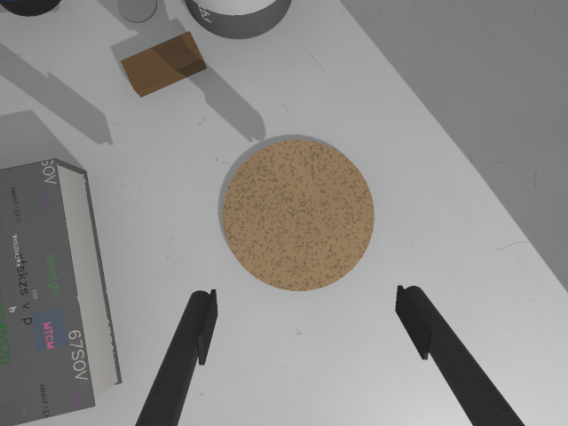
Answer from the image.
point (462, 280) depth (from camera) ... 23 cm.
est. distance the block at pixel (163, 64) to the coaster at pixel (298, 215) ... 13 cm.
camera depth of the block at pixel (163, 64) ... 22 cm.
estimated depth of the coaster at pixel (298, 215) ... 22 cm.
the coin at pixel (137, 10) camera depth ... 24 cm.
point (350, 174) camera range ... 23 cm.
